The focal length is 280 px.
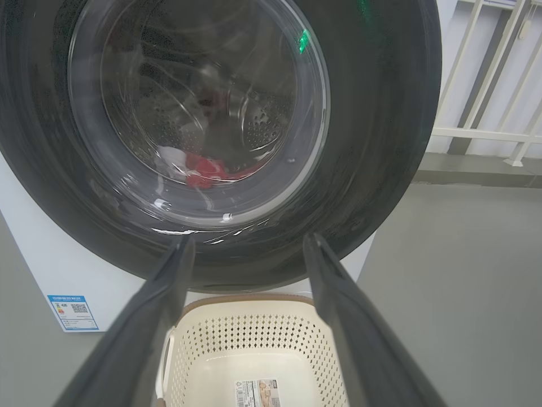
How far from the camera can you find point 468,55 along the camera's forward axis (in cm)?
123.9

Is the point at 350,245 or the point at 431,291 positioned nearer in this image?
the point at 350,245

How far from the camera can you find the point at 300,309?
1.747 ft

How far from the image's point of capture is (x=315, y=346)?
0.531m

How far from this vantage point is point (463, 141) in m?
1.514

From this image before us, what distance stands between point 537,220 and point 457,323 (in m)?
0.778

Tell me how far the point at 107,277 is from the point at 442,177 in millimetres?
1452

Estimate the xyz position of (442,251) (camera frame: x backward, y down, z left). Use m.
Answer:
(-0.914, 0.153, -0.548)

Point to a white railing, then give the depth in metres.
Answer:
(509, 85), 1.318 metres

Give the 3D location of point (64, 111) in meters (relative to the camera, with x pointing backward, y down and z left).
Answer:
(-0.305, -0.112, 0.251)

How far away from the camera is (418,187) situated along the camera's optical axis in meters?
1.307

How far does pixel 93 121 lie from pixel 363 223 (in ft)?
1.211

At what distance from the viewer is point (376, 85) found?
0.294 metres

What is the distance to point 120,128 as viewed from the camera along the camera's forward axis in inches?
14.90

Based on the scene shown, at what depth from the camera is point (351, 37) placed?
285 mm

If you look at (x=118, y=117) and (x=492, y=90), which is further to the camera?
(x=492, y=90)

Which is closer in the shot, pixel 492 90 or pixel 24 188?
pixel 24 188

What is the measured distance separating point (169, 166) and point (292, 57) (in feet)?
0.818
